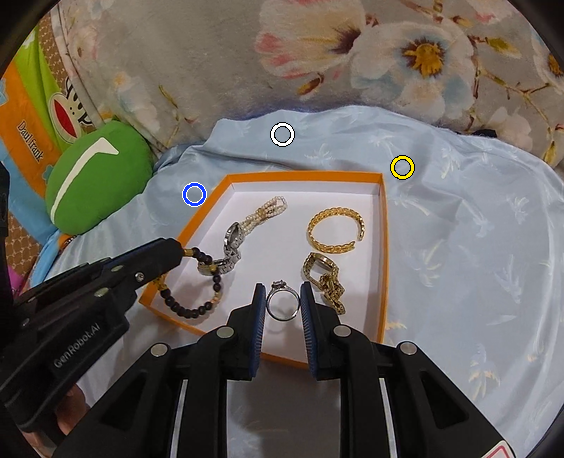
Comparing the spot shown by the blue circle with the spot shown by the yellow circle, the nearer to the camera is the spot shown by the yellow circle.
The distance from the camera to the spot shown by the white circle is 31.3 cm.
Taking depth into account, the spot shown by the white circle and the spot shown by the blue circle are 17.2 cm apart.
